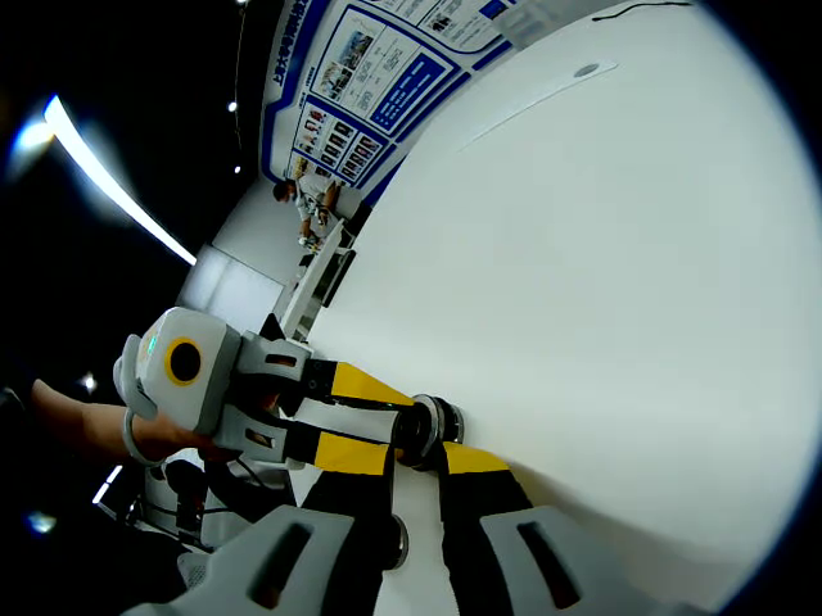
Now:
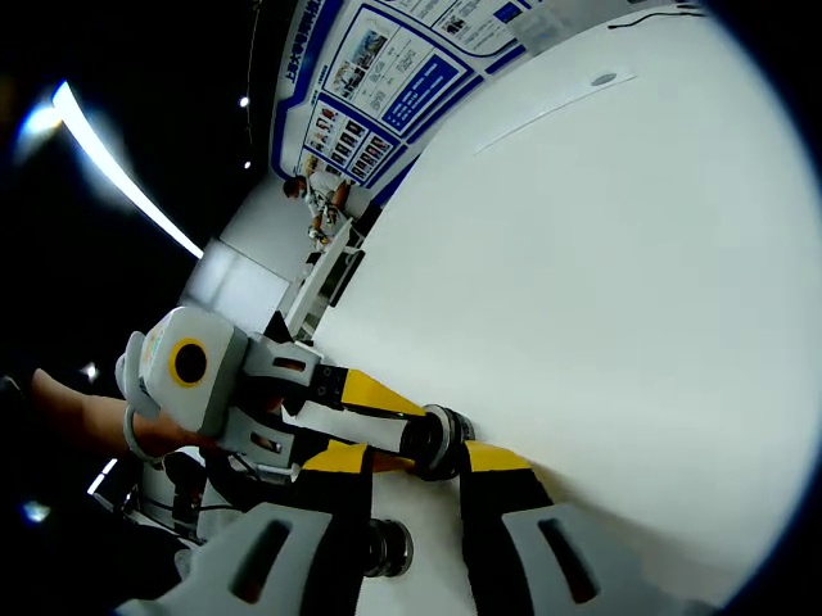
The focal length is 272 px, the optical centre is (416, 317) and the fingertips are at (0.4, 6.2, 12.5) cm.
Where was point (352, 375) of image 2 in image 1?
[341, 368]
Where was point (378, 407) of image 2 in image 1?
[367, 398]
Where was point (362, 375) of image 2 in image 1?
[352, 368]
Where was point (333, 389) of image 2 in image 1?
[323, 382]
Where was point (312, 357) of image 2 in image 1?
[303, 352]
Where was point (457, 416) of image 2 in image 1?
[447, 405]
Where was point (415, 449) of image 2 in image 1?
[405, 439]
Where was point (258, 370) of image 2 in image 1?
[251, 367]
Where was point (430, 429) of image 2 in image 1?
[420, 419]
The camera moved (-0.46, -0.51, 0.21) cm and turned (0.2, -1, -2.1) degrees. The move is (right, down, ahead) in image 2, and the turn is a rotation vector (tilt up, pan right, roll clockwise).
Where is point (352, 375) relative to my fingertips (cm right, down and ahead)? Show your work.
Same point in image 1: (341, 368)
Lens distortion: small
With the camera's turn undone = (341, 368) rotated by (-0.2, 1, 2.1) degrees = (344, 366)
Parallax in y = 366 - 375 = -9 px, too small to triangulate
Depth by eye ~ 14.3 cm
Right of the camera ~ -3.5 cm
Down from the camera ~ 3.2 cm
From the fingertips = (right, down, depth) - fingertips = (-3.5, 3.2, 14.3) - (0.4, 6.2, 12.5) = (-3.9, -3.0, 1.8) cm
Would the fingertips close on that exact spot? no
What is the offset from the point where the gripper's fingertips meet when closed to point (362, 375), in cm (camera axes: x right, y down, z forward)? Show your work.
Same point in image 1: (352, 368)
Lens distortion: small
With the camera's turn undone = (352, 368) rotated by (-0.2, 1, 2.1) degrees = (355, 366)
Parallax in y = 366 - 375 = -9 px, too small to triangulate
Depth by eye ~ 14.3 cm
Right of the camera = (x - centre x) * depth / focal length = (362 - 416) * 14.3 / 272 = -2.8 cm
Down from the camera = (y - centre y) * depth / focal length = (375 - 317) * 14.3 / 272 = 3.0 cm
From the fingertips = (right, down, depth) - fingertips = (-2.8, 3.0, 14.3) - (0.4, 6.2, 12.5) = (-3.2, -3.2, 1.8) cm
Would the fingertips close on that exact spot? no
